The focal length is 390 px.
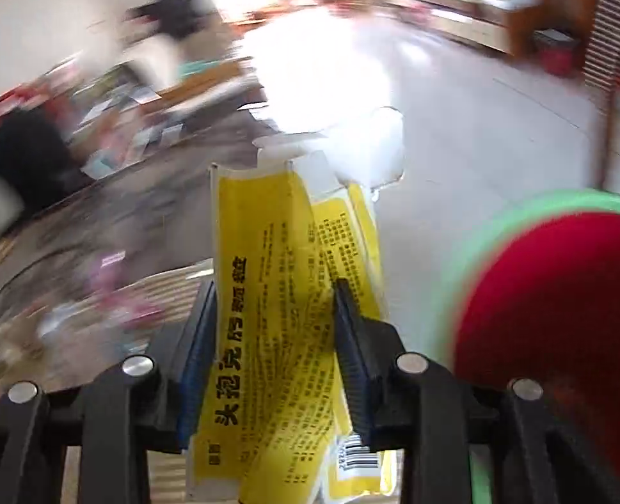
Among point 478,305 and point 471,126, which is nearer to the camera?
point 478,305

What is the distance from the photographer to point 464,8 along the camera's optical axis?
2.15 metres

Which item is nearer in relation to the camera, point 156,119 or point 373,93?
point 156,119

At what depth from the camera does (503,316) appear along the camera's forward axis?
27.8 cm

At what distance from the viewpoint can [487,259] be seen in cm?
25.0

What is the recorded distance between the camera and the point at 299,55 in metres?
3.46

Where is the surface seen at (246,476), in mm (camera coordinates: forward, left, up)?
(111, 18, -73)

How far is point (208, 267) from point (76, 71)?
163.8cm

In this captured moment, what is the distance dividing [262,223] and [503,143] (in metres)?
1.74

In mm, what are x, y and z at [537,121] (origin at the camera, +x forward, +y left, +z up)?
(1560, -1089, 566)

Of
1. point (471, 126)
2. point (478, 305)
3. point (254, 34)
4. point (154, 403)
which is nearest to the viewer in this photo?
point (154, 403)

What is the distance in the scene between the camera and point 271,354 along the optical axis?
11.2 centimetres

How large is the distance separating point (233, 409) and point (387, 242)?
1346mm

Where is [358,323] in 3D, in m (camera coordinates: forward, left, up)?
(0.099, -0.012, -0.018)

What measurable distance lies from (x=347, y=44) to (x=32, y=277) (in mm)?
3418

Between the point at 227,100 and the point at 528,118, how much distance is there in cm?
153.8

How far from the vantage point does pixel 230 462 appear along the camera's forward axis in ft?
0.36

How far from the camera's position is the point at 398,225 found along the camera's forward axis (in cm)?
146.4

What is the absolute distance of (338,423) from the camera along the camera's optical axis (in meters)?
0.12

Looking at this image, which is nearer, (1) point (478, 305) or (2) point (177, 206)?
(1) point (478, 305)

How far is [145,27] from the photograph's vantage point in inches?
105.34

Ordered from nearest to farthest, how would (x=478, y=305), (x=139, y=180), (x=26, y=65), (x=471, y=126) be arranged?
(x=478, y=305) → (x=139, y=180) → (x=26, y=65) → (x=471, y=126)

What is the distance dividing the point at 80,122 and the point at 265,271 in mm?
1604
